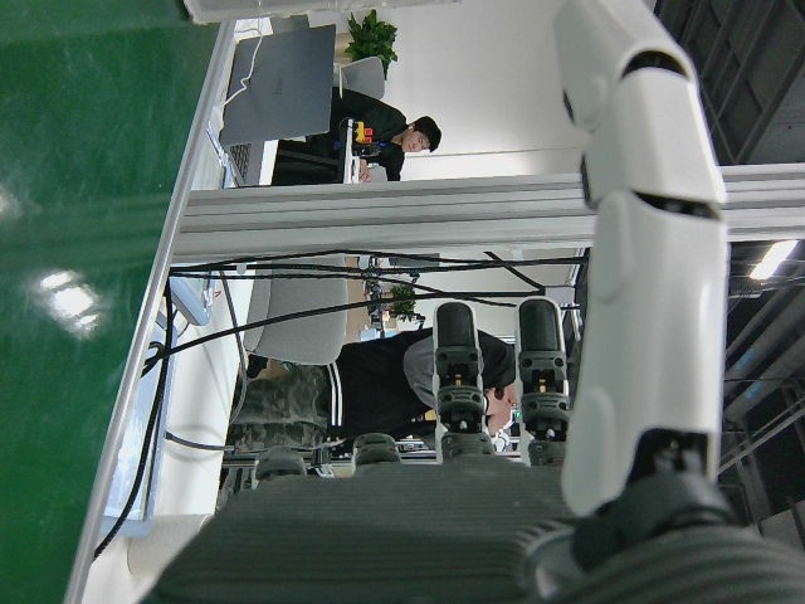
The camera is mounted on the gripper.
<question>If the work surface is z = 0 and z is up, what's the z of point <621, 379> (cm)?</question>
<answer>about 15.6 centimetres</answer>
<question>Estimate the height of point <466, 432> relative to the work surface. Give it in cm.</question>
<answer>about 15.1 centimetres</answer>
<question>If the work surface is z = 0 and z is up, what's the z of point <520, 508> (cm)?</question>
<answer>about 14.6 centimetres</answer>
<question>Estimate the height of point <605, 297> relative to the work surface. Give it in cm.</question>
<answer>about 15.6 centimetres</answer>
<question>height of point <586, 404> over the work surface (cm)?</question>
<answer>about 15.4 centimetres</answer>
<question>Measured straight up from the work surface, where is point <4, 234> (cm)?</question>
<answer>about 0.0 centimetres</answer>
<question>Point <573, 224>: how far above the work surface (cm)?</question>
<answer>about 26.1 centimetres</answer>
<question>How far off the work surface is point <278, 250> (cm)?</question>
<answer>about 2.3 centimetres</answer>
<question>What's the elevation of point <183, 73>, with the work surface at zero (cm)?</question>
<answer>about 0.0 centimetres</answer>
